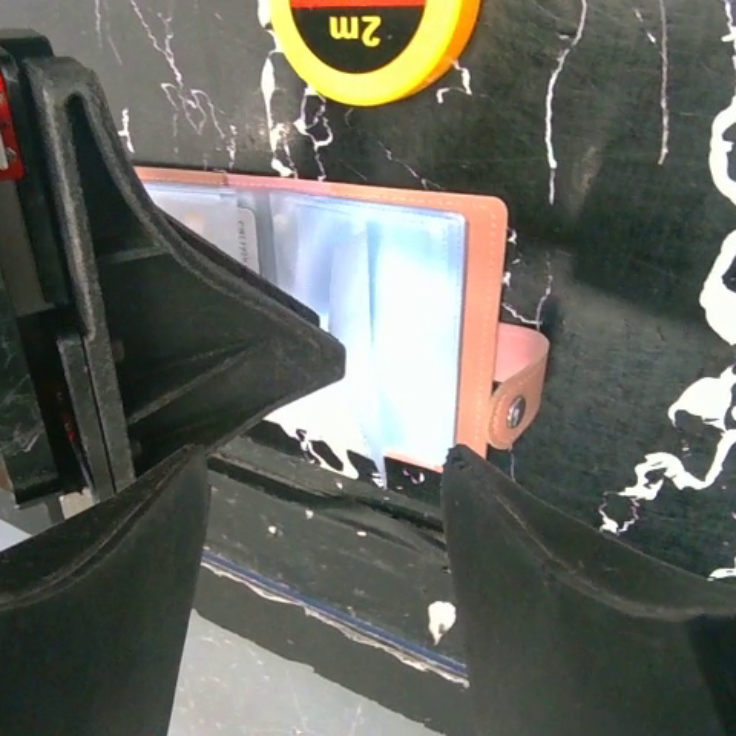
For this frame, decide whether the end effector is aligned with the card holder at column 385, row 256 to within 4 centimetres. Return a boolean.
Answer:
True
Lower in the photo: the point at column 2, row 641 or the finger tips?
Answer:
The point at column 2, row 641 is lower in the photo.
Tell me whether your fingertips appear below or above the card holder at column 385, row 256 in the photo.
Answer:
The fingertips appear below the card holder at column 385, row 256 in the photo.
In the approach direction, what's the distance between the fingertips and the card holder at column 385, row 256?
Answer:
Measured along the approach axis, the fingertips are short of the card holder at column 385, row 256 by 8.7 centimetres.
